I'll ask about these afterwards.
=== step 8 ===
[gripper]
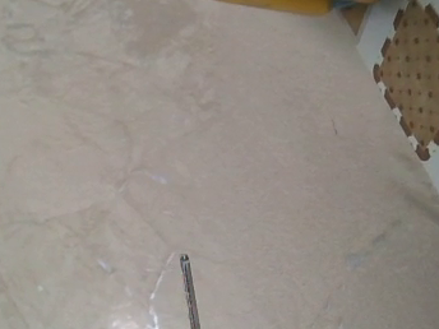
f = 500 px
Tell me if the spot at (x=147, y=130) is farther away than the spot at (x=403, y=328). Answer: Yes
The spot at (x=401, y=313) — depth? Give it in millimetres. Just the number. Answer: 173
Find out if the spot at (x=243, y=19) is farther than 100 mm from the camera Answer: Yes
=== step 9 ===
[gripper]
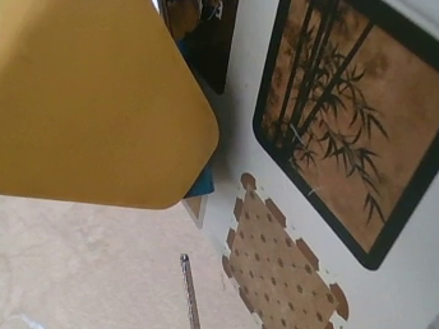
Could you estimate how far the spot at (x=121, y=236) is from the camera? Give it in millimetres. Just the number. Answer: 215
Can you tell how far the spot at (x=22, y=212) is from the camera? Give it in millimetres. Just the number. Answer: 239
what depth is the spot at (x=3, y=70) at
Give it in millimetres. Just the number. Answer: 49
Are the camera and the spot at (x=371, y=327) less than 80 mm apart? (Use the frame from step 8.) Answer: No
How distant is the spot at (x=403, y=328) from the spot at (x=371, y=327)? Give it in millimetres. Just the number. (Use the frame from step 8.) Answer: 11
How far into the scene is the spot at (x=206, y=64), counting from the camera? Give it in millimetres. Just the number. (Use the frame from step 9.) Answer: 92
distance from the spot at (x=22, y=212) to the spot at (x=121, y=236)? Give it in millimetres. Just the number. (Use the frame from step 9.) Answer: 59
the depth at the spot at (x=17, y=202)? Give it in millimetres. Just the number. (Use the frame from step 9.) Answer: 243
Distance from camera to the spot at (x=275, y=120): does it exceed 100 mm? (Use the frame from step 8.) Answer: Yes
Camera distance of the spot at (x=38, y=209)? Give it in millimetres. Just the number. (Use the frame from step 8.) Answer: 255
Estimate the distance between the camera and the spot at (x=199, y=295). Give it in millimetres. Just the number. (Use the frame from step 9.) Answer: 192
